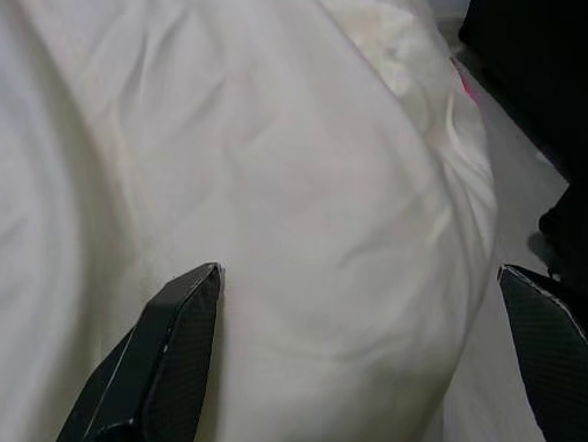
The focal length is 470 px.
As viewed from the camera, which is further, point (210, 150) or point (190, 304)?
point (210, 150)

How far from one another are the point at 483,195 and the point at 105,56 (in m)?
0.128

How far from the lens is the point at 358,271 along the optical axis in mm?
112

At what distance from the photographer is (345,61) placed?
0.152 meters

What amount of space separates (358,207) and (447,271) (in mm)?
27

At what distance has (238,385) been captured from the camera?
4.05 inches

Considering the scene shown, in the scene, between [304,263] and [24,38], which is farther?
[24,38]

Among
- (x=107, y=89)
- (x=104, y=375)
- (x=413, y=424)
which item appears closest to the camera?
(x=104, y=375)

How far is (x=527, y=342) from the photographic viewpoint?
9.4 centimetres

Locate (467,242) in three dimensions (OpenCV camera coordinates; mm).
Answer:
(47, 6, 122)

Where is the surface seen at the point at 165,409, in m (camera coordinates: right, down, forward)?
(-0.021, 0.030, 0.077)

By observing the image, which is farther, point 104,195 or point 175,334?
point 104,195

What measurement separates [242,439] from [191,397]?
1.9 cm

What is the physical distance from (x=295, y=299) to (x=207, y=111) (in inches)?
2.60

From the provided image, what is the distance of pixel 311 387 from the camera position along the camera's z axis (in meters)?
0.101

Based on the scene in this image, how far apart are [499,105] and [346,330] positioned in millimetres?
887

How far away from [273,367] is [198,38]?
11.2cm

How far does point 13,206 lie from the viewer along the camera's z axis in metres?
0.119

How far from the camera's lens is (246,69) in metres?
0.151

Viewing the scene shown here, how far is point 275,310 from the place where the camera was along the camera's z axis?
0.360 feet

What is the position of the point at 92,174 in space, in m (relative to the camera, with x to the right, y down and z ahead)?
(-0.054, -0.013, 0.129)

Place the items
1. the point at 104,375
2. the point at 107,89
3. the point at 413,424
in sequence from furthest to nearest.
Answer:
1. the point at 107,89
2. the point at 413,424
3. the point at 104,375

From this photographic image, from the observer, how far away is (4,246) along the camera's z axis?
0.113 metres
